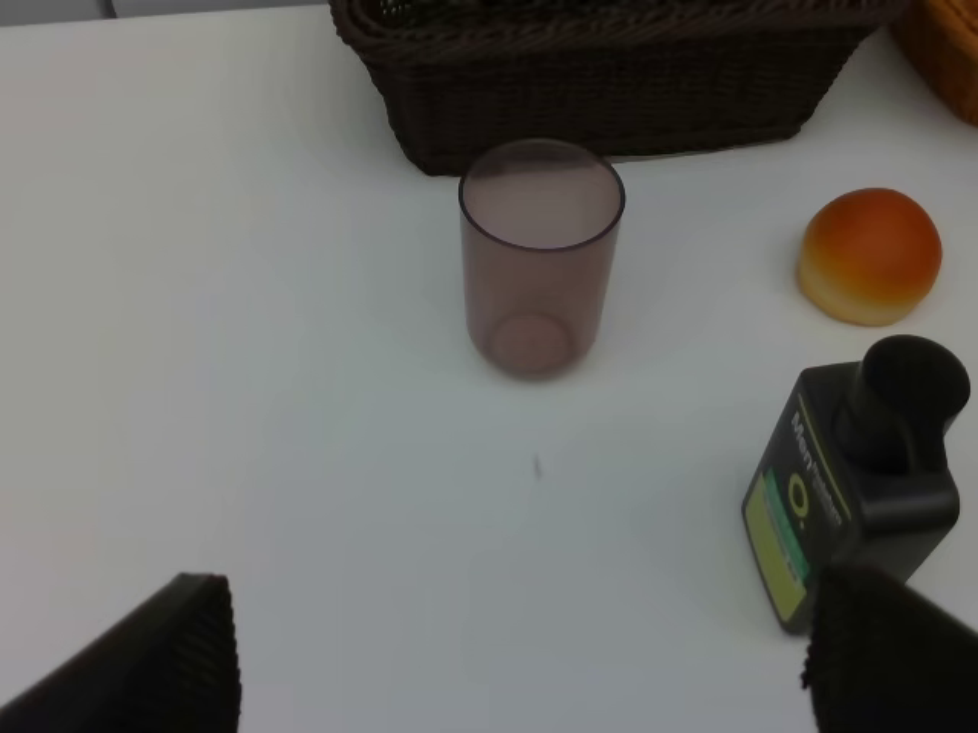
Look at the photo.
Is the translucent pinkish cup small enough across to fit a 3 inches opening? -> yes
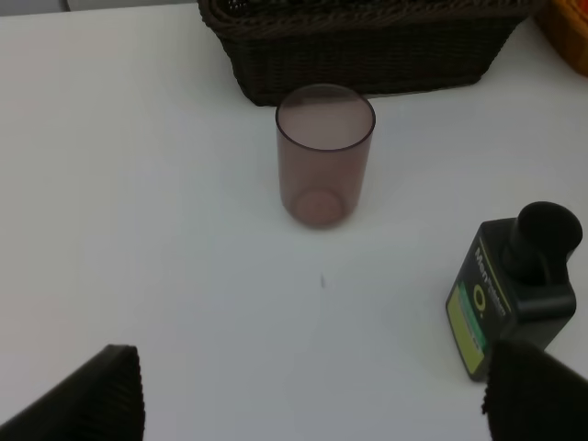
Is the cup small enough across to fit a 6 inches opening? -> yes
